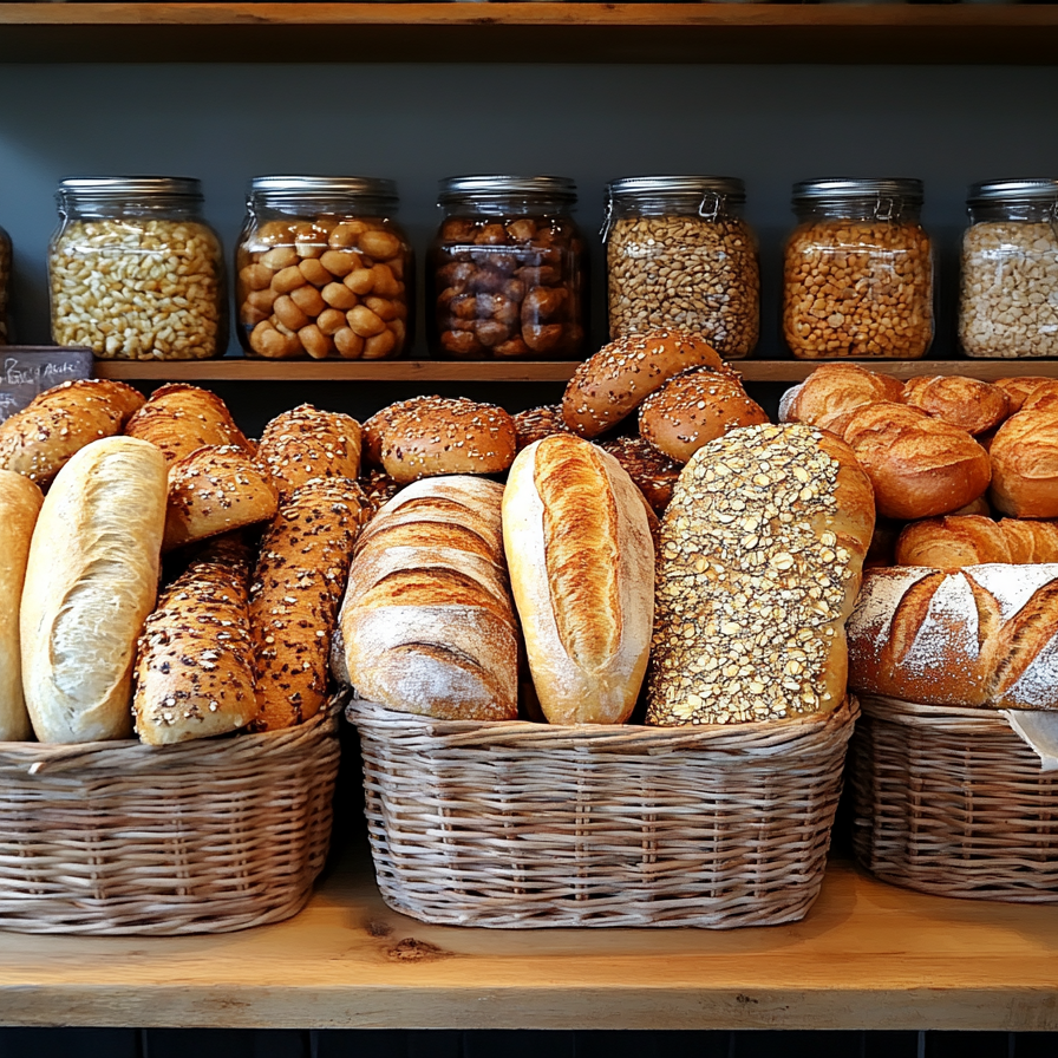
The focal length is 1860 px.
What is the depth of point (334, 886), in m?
1.314
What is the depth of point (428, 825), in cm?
122.6
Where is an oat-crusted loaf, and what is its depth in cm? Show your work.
Position in the image: (759, 579)
Edge pixels: (718, 722), (801, 428)
Apparent size = √((801 - 718)² + (722 - 428)²) = 305 px
Actual size ≈ 20.8 cm
Depth = focal length × actual size / apparent size = 1860 × 20.8 / 305 = 126.8 cm
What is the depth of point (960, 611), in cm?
127.0
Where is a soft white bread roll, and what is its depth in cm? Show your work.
Position in the image: (91, 590)
Edge pixels: (65, 739), (119, 438)
Apparent size = √((119 - 65)² + (739 - 438)²) = 306 px
Actual size ≈ 20.0 cm
Depth = focal length × actual size / apparent size = 1860 × 20.0 / 306 = 121.6 cm
